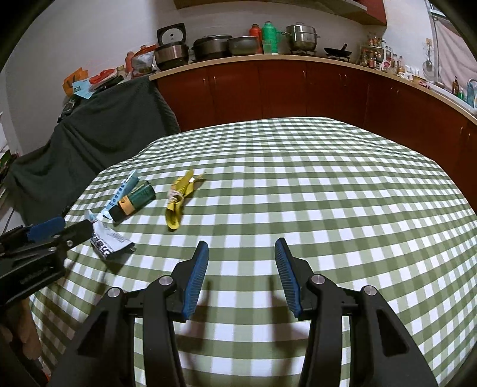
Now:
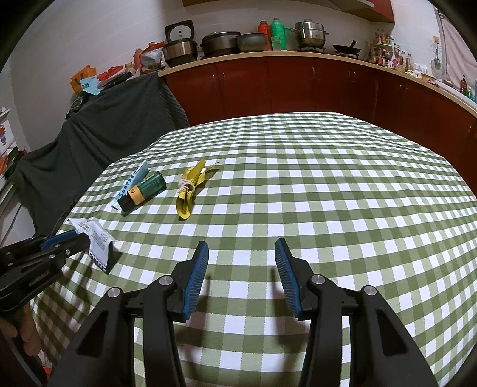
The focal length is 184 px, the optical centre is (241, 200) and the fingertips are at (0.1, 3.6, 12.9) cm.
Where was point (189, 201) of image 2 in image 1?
[178, 212]
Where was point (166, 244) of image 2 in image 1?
[157, 254]
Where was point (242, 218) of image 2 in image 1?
[230, 228]
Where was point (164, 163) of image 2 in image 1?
[153, 172]
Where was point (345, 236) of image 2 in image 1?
[331, 245]
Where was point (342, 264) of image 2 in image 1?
[328, 273]
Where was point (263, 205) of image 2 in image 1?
[251, 215]
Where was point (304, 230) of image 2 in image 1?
[291, 240]
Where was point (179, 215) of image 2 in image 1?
[168, 226]
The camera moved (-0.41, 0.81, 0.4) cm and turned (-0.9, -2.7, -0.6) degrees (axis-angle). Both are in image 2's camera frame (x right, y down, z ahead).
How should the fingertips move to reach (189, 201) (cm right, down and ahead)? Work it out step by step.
Match in image 1: (178, 212)
Lens distortion: small
With the camera's turn undone = (178, 212) rotated by (0.9, 2.7, 0.6) degrees = (187, 208)
Shift in y = 208 - 201 = 7 px, too small to triangulate
Estimated depth ~ 19.4 cm
Right of the camera = (x - centre x) * depth / focal length = (189 - 241) * 19.4 / 184 = -5.5 cm
Down from the camera = (y - centre y) * depth / focal length = (201 - 200) * 19.4 / 184 = 0.1 cm
From the fingertips = (right, down, depth) - fingertips = (-5.5, 0.1, 19.4) - (0.1, 3.6, 12.9) = (-5.6, -3.5, 6.5) cm
Between the fingers? no
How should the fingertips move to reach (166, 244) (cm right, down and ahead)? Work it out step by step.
Match in image 1: (157, 254)
Lens distortion: too large to triangulate
Estimated depth ~ 16.7 cm
Right of the camera ~ -7.4 cm
Down from the camera ~ 4.3 cm
From the fingertips = (right, down, depth) - fingertips = (-7.4, 4.3, 16.7) - (0.1, 3.6, 12.9) = (-7.5, 0.7, 3.8) cm
Between the fingers? no
